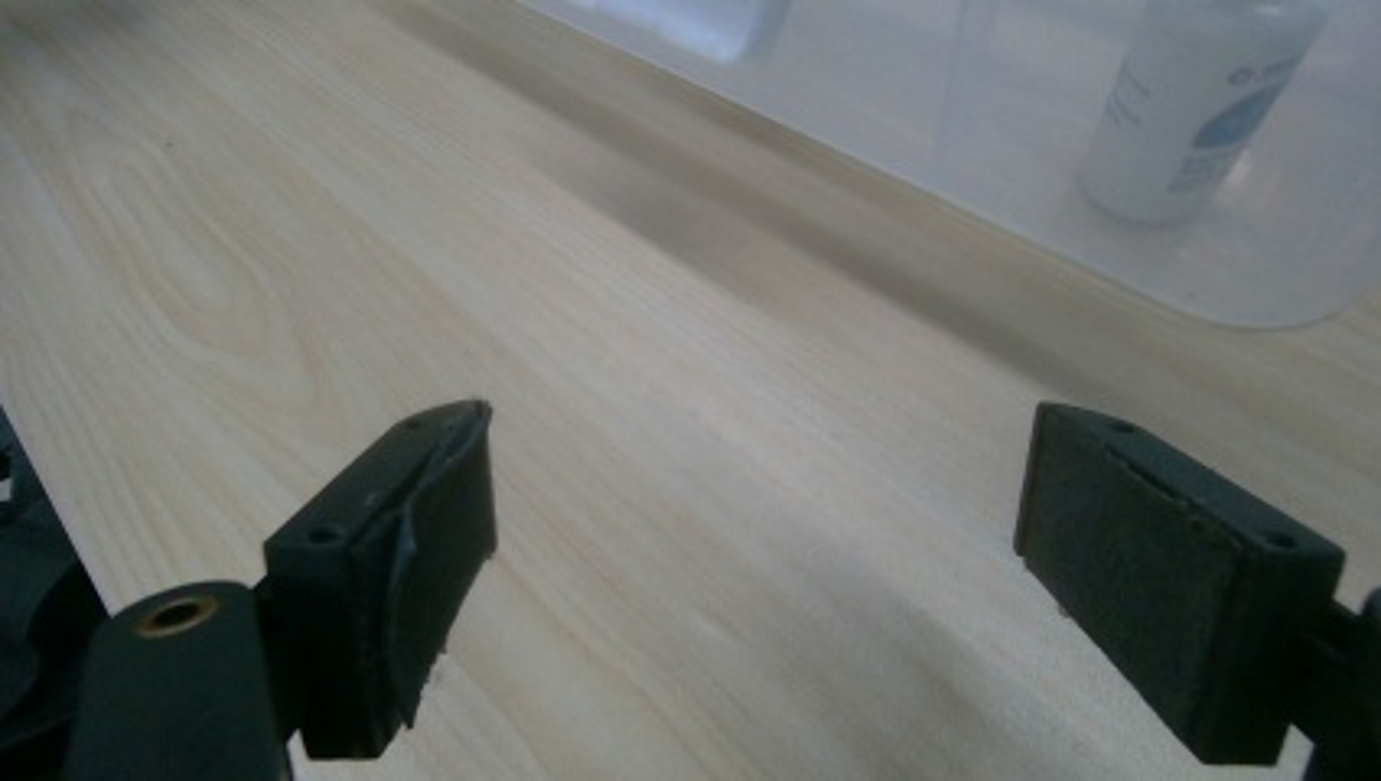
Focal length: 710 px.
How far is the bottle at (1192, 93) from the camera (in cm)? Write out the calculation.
Real size ≈ 3.1 cm
Edges: (1127, 52), (1253, 132)
Size in the image = √((1253 − 1127)² + (132 − 52)²) = 149 px
Distance from the camera = focal length × real size ÷ size in the image = 710 × 3.1 ÷ 149 = 14.8 cm
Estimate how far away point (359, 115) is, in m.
0.247
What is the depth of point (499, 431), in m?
0.173
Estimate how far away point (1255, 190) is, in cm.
17.3
